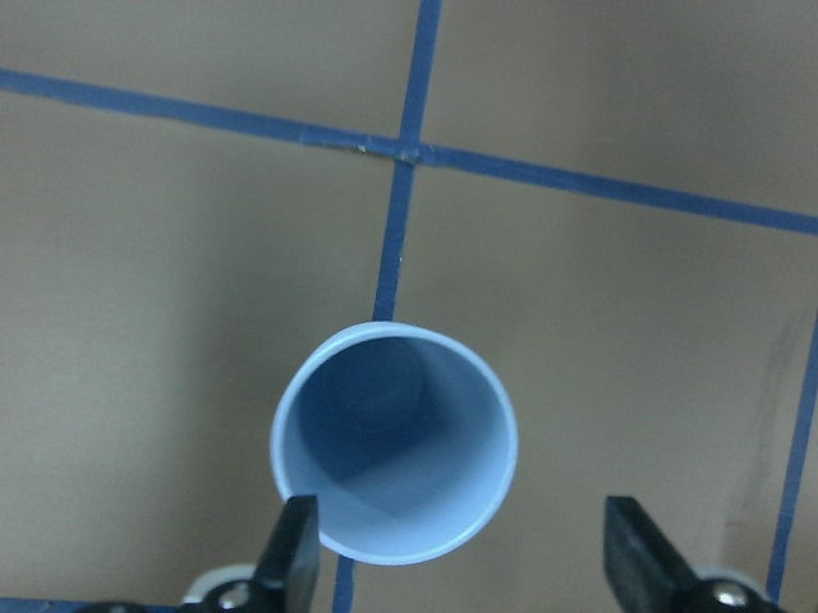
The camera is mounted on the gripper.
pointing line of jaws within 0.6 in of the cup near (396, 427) no
